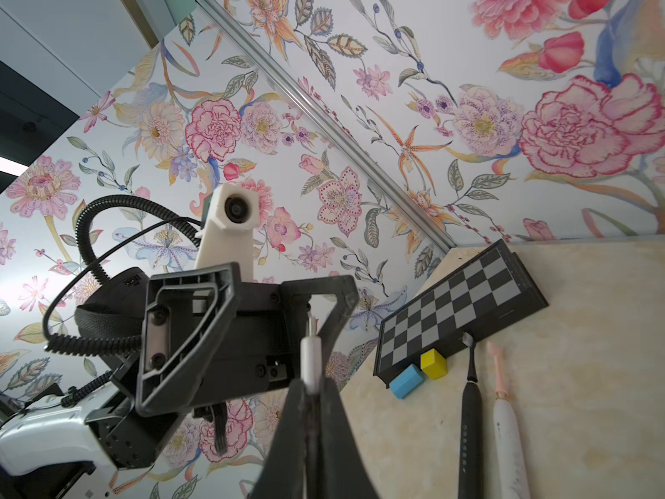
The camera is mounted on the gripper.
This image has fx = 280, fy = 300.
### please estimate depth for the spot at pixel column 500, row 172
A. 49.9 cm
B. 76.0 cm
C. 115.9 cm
A.

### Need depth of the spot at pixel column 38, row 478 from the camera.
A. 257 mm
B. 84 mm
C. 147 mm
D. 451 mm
A.

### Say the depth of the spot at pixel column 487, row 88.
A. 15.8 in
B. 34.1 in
A.

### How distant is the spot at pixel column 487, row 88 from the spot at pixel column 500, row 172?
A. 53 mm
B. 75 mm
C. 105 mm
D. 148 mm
D.

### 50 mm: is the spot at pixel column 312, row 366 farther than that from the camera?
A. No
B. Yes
B.

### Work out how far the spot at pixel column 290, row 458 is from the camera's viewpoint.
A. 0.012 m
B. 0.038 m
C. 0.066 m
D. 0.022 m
C.

